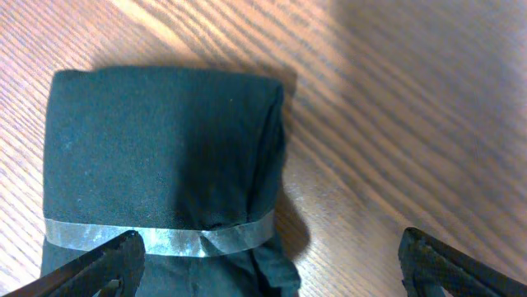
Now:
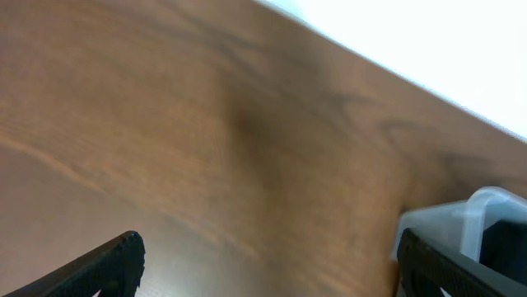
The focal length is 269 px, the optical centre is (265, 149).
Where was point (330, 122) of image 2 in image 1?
out of view
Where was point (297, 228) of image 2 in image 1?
out of view
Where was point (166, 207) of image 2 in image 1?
[369, 185]
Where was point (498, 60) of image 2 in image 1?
out of view
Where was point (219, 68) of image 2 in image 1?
out of view
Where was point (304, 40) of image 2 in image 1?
out of view
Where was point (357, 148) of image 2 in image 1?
out of view
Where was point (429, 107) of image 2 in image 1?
out of view
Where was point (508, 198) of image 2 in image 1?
out of view
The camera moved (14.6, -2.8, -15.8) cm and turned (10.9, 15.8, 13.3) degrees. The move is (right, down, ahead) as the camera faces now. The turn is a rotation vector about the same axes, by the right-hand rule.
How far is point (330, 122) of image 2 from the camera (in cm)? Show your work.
Match in image 1: out of view, so can't triangulate
Estimated depth ≈ 39.6 cm
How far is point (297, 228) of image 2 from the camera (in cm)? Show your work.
Match in image 1: out of view, so can't triangulate
Estimated depth ≈ 35.0 cm
